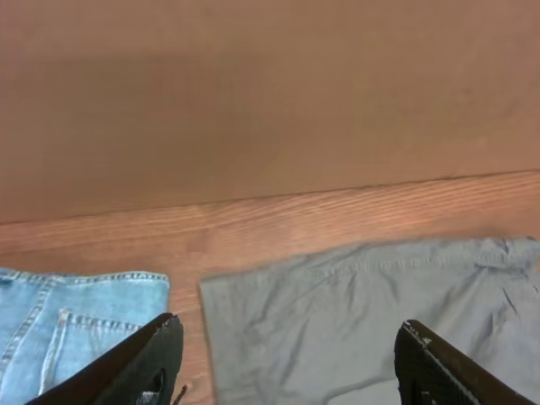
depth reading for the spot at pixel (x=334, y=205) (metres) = 0.605
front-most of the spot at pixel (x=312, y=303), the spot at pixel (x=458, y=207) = spot at pixel (x=312, y=303)
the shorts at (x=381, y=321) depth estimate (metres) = 0.514
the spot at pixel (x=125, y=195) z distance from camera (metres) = 0.535
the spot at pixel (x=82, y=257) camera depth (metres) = 0.542
